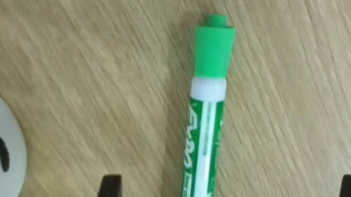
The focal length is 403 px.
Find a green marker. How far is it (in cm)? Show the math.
Position in the image: (202, 148)
Edges: (186, 129), (220, 133)
Span in the image = √((220 − 186)² + (133 − 129)²) = 34 px
Physical span ≈ 1.6 cm
Depth = focal length × physical span ÷ span in the image = 403 × 1.6 ÷ 34 = 19.0 cm
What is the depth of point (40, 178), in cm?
21.1
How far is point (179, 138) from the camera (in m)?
0.202
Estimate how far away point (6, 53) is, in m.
0.188
